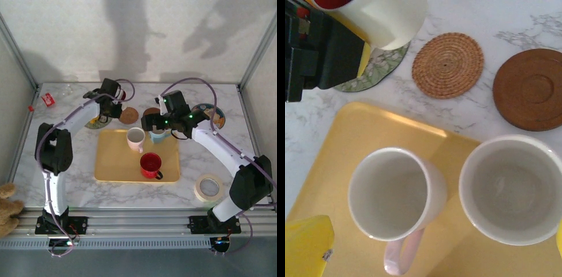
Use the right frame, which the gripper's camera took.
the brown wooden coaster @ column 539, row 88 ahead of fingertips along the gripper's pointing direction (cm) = 21.7
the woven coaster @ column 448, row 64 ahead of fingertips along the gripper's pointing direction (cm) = 27.7
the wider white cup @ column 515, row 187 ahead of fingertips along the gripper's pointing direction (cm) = 14.5
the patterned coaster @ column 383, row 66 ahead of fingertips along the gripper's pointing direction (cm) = 30.9
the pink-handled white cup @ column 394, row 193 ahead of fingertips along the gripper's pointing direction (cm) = 14.5
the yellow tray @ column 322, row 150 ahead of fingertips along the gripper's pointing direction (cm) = 23.6
